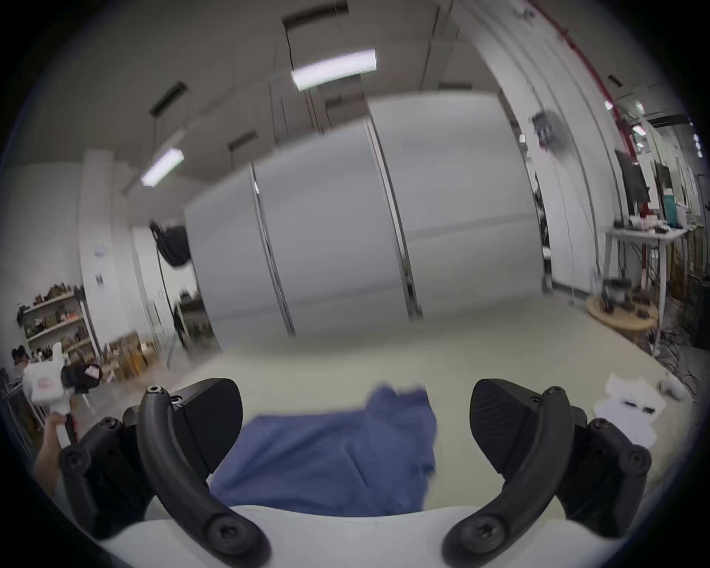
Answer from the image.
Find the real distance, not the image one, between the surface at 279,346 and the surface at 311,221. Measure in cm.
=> About 91.2 cm.
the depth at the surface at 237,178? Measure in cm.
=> I'd estimate 150.7 cm.
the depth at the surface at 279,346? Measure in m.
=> The camera is 1.141 m from the surface at 279,346.
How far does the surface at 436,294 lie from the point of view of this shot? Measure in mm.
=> Somewhere near 1463 mm.
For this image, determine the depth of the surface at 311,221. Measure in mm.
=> Its depth is about 1502 mm.
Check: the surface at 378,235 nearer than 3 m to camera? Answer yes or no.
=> yes
